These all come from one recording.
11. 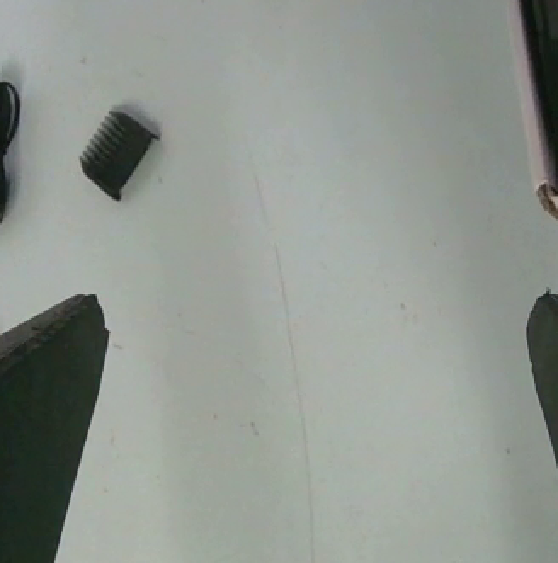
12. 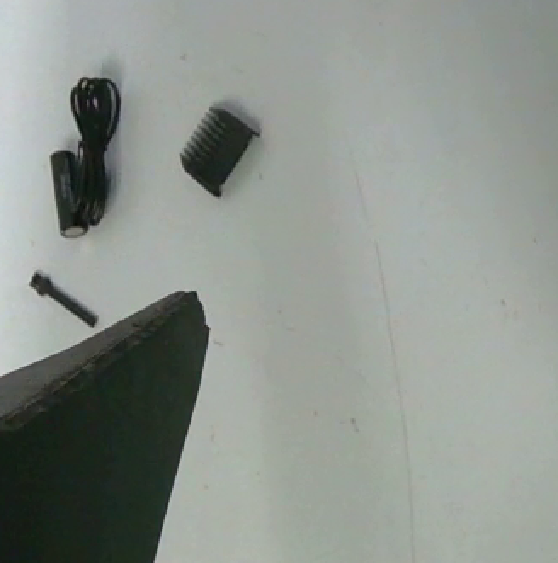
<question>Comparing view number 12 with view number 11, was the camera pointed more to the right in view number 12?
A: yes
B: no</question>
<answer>B</answer>
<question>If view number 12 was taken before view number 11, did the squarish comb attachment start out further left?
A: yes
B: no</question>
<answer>B</answer>
